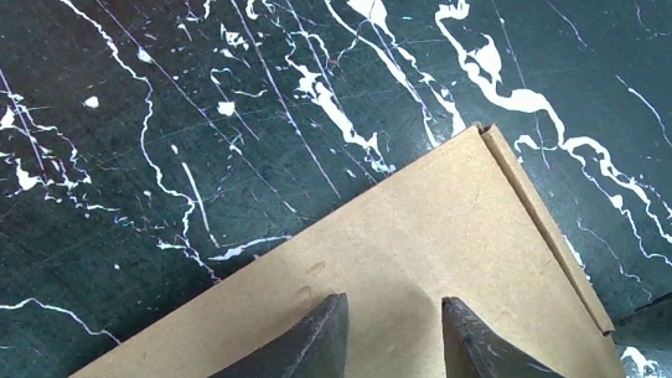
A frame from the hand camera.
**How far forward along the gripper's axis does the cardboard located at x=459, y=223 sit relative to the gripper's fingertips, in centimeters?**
3.0

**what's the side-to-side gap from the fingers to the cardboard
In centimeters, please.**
right 2.2

